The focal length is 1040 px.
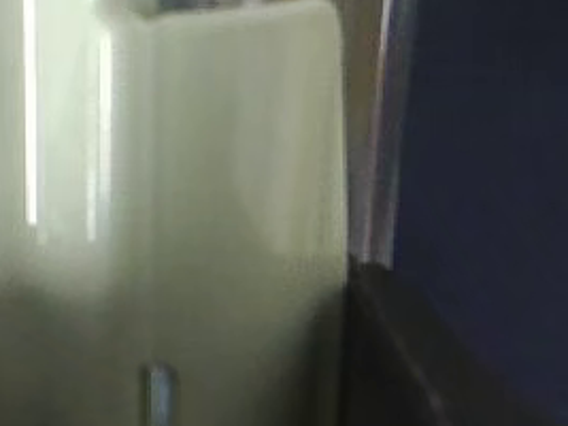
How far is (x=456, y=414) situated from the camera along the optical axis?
0.089 meters

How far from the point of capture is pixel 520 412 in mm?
90

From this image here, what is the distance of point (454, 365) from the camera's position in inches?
3.80

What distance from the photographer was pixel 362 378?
0.102 metres

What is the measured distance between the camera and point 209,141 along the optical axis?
98 mm

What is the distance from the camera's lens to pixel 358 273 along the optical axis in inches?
4.47
